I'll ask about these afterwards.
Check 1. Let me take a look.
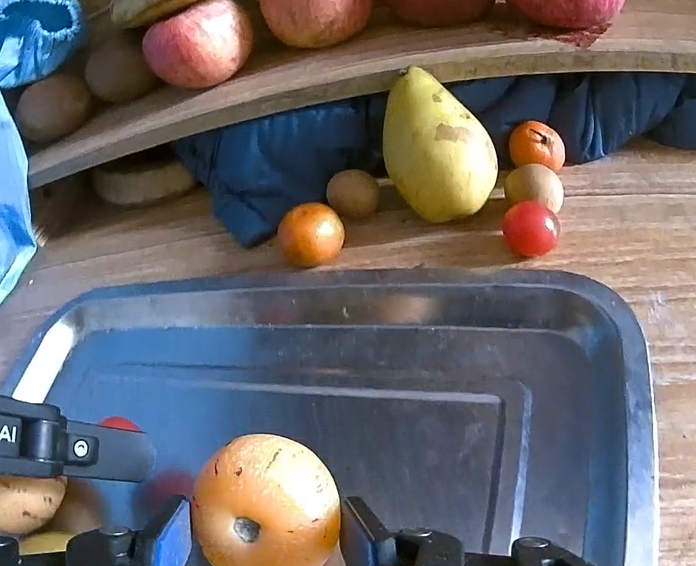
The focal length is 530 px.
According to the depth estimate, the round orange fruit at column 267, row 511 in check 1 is 12.1 centimetres from the camera.
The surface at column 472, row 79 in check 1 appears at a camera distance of 25.6 centimetres.
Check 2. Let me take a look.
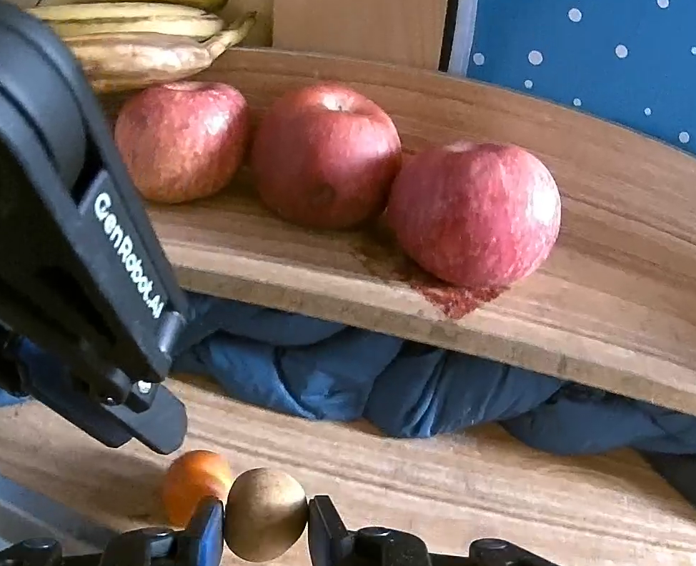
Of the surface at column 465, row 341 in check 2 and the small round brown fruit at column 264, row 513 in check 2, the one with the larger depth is the surface at column 465, row 341 in check 2.
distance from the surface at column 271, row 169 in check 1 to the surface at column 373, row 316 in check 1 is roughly 11.4 centimetres
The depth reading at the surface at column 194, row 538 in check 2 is 9.1 centimetres.
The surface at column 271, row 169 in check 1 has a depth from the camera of 29.0 centimetres.
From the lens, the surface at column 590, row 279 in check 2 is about 24.1 centimetres away.
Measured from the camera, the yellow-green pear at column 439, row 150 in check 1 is 22.8 centimetres away.
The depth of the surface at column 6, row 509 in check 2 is 15.4 centimetres.
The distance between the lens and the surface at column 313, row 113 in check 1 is 27.8 centimetres.
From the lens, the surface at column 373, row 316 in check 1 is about 22.4 centimetres away.
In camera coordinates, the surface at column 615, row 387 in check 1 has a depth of 16.6 centimetres.
